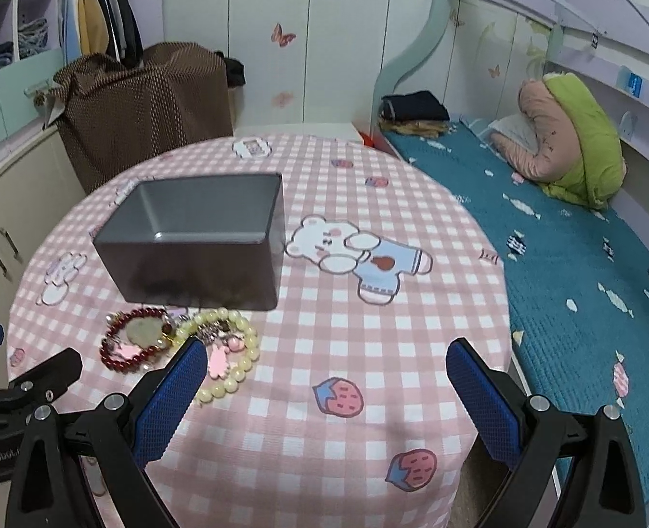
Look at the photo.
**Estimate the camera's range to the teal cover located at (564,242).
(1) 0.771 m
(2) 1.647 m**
(1)

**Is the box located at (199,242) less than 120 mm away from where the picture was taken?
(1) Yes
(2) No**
(2)

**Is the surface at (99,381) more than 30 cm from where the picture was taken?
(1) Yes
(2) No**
(2)

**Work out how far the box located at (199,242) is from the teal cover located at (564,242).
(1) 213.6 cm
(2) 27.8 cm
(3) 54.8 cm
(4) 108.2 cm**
(4)

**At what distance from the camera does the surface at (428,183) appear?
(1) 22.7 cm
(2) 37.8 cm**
(2)

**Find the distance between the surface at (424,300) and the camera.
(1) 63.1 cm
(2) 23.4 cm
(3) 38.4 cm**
(2)

